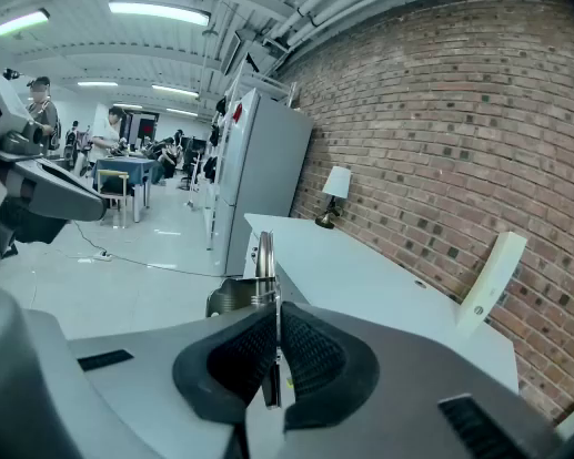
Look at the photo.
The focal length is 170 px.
| sensor-to-surface at (148, 220) distance | 195 cm |
| camera-nearest of the surface at (405, 207) and the surface at (149, 87) | the surface at (405, 207) |
| viewer distance to the surface at (391, 201) | 80 cm |
| viewer distance to the surface at (233, 115) | 113 cm |
| the surface at (231, 271) distance from lens | 145 cm |
| distance from the surface at (148, 220) to the surface at (201, 215) | 86 cm |
